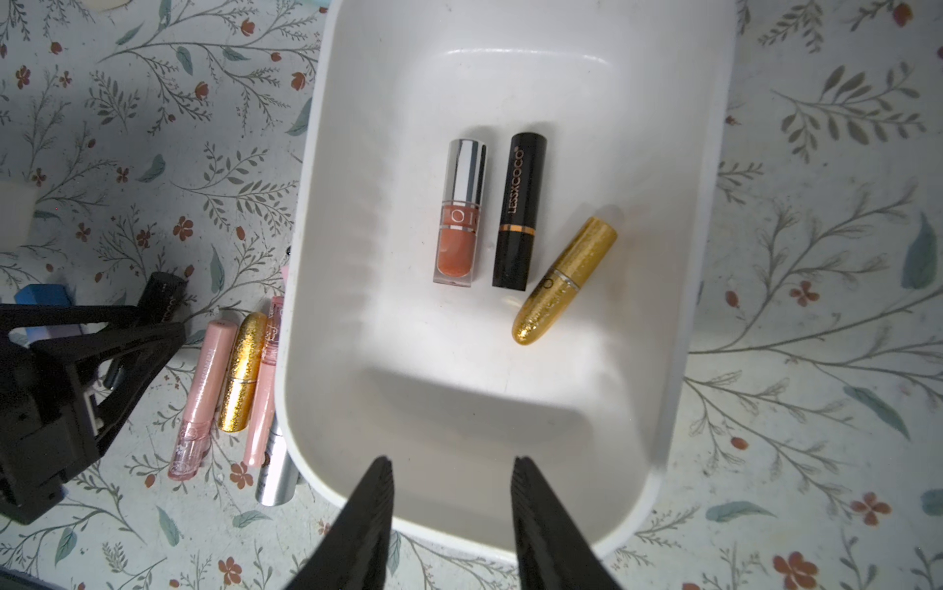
Q: teleop check: sideways distance from claw to the pink tube seen at 263,406?
A: Taken left-right from the claw, the pink tube seen at 263,406 is located 12.8 cm to the left.
Q: In the direction the gripper is pointing, how far off is the pink tube seen at 263,406?
A: Along where the gripper points, the separation between its tips and the pink tube seen at 263,406 is 9.8 cm.
Q: How far apart are the jaw tips and the gold glitter lipstick seen at 247,351?
A: The distance separating the gold glitter lipstick seen at 247,351 from the fingertips is 18.6 cm.
Q: Could you work out how far sideways the hand has to go to line up with the orange lip gloss tube seen at 466,150?
A: The off-center distance of the orange lip gloss tube seen at 466,150 from the gripper centerline is 0.4 cm to the right.
Q: Forward gap along the gripper's pointing direction between gripper tips and the orange lip gloss tube seen at 466,150?
A: Along the gripper's pointing direction, the orange lip gloss tube seen at 466,150 lies ahead of the fingertips by 13.3 cm.
Q: Which direction along the image's vertical axis must the gripper shift to point at the orange lip gloss tube seen at 466,150?
A: In the camera picture, the vertical way to aim at the orange lip gloss tube seen at 466,150 is up.
